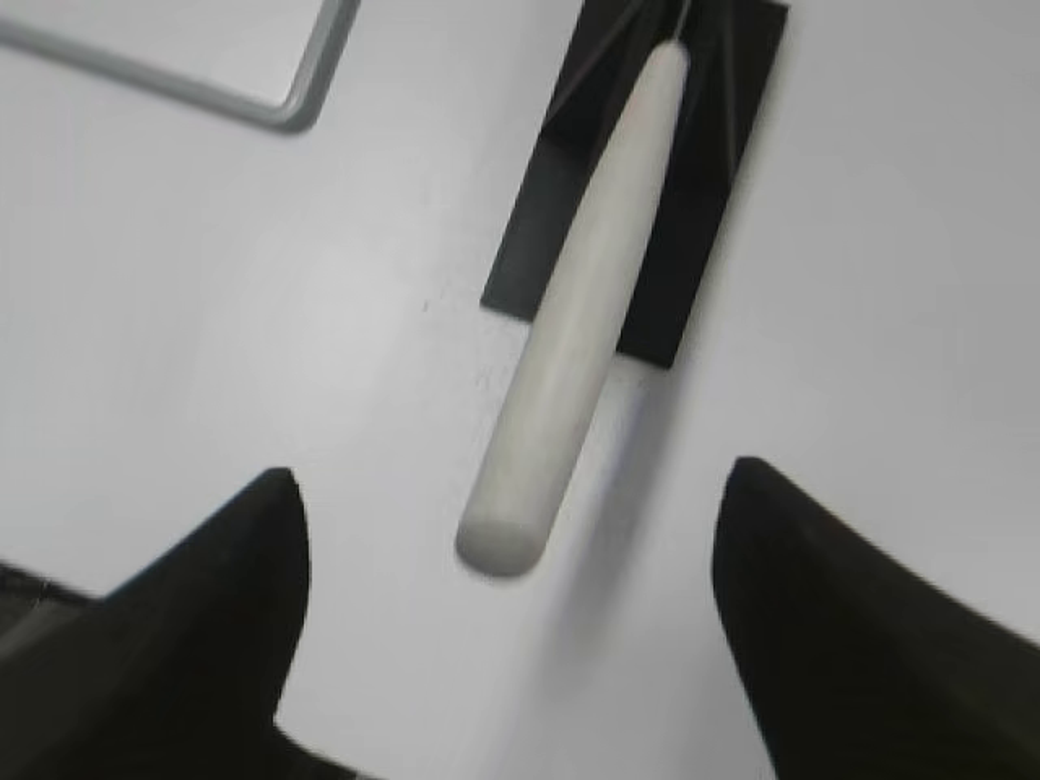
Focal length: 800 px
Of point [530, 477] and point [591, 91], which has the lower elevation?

point [591, 91]

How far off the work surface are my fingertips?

0.185 m

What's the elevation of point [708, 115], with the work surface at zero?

0.063 m

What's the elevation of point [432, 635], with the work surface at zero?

0.000 m

